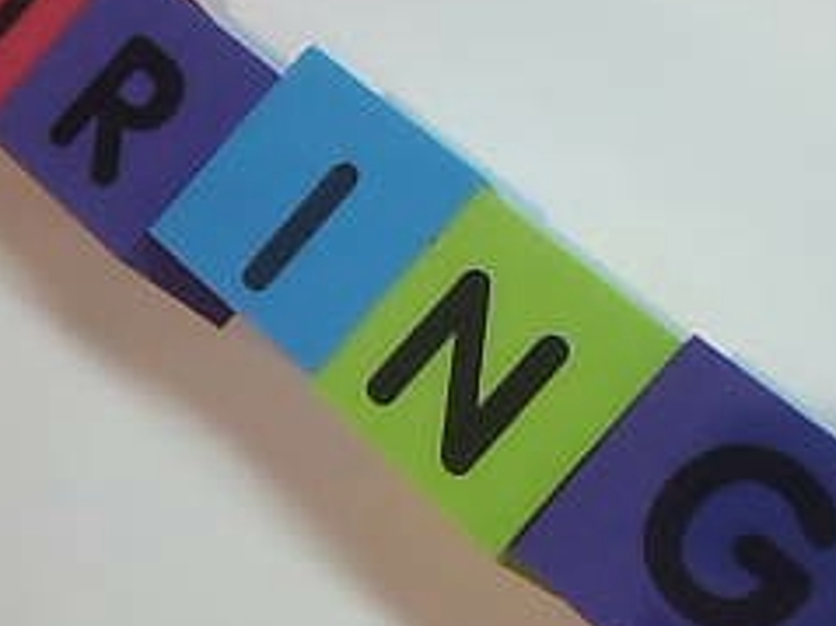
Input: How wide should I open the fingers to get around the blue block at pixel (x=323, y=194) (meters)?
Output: 0.049
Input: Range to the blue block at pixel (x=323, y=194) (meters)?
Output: 0.310
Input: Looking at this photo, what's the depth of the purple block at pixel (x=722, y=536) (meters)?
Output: 0.262
